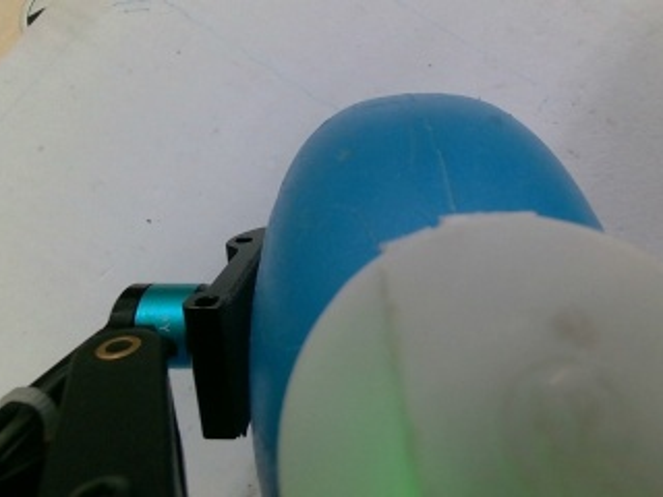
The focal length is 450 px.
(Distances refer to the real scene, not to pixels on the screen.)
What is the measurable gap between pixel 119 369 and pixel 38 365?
18.4 centimetres

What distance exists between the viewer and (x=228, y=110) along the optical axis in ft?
0.797

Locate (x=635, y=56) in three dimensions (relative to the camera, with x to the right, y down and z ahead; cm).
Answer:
(16.4, -10.4, 22.7)

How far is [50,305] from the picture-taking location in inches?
9.15

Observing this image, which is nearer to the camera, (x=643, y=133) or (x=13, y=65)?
(x=643, y=133)

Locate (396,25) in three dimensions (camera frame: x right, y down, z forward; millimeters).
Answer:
(36, -122, 243)

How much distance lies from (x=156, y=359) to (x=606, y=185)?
0.223 meters

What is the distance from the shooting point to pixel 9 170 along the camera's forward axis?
0.812 feet

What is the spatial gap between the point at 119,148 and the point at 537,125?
0.219m

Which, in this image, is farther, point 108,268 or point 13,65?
point 13,65

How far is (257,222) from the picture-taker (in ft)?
0.758

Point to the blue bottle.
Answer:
[400, 208]

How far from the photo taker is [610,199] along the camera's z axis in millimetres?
215

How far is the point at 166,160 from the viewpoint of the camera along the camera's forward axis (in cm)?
24.1

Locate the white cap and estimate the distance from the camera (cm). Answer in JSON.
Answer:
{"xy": [535, 363], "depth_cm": 6.1}

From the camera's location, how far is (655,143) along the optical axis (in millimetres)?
218

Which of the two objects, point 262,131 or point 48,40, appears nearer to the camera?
point 262,131

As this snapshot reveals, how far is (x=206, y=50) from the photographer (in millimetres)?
251
